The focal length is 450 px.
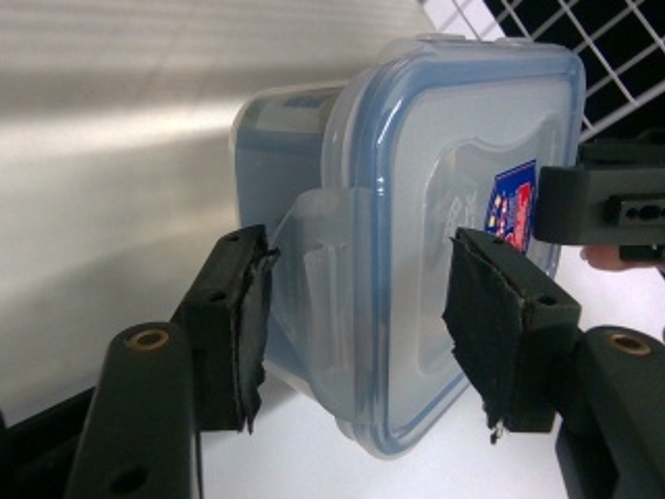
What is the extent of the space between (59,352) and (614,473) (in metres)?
0.12

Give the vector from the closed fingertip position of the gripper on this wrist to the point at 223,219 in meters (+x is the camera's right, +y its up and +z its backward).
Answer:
(-0.046, 0.019, -0.050)

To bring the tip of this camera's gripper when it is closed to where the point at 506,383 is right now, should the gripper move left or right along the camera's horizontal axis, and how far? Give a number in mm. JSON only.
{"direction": "right", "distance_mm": 24}

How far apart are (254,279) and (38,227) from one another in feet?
0.27

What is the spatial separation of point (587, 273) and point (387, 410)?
0.946ft

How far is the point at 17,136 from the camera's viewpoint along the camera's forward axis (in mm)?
133

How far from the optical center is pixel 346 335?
0.312 feet

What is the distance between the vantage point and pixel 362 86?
8.4 centimetres

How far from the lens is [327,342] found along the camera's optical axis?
0.10 metres

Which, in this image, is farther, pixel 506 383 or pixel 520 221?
pixel 520 221

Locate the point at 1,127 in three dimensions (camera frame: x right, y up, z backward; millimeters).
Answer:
(-99, 36, -131)

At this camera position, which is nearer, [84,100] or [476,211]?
[476,211]

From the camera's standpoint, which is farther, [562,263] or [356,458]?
[562,263]

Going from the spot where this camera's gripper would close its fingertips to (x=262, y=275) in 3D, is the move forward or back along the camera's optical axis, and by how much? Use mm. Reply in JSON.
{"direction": "back", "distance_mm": 22}

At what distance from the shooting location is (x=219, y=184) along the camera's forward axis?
16.8cm

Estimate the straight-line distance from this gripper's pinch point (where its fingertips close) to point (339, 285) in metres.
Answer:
0.02

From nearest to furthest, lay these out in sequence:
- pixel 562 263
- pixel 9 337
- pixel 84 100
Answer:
pixel 9 337, pixel 84 100, pixel 562 263

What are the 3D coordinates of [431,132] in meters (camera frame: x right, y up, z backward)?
(0.020, 0.024, -0.094)

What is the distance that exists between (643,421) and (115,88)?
0.17 metres

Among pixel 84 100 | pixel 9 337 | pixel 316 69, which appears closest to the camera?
pixel 9 337

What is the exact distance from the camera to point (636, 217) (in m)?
0.13

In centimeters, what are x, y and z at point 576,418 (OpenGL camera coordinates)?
(3.8, -2.6, -7.1)

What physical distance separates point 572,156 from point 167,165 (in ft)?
0.49

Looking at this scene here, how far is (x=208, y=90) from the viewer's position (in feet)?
0.60

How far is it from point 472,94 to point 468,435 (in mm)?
158

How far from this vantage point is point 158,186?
0.503 ft

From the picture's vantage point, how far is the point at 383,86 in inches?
3.24
